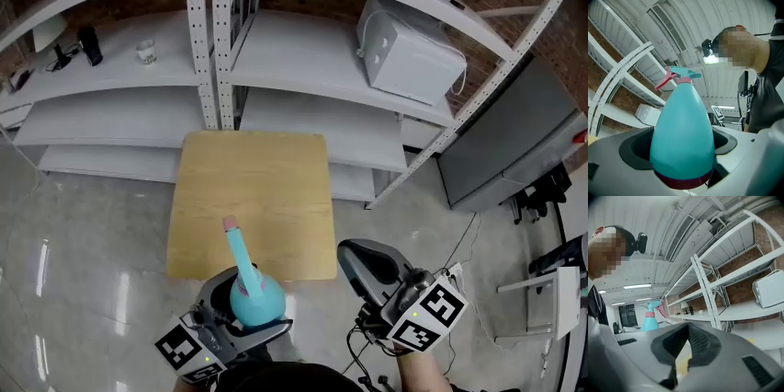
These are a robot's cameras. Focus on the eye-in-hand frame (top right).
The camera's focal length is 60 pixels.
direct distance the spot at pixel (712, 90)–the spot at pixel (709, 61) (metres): 1.60
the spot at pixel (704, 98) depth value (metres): 3.17
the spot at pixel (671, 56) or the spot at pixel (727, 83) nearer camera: spot at pixel (671, 56)
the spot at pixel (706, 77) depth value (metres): 1.98
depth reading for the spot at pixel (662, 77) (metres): 1.02
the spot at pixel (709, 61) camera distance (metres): 1.13
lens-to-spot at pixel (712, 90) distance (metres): 2.52
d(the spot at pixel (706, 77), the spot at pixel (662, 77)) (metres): 1.58
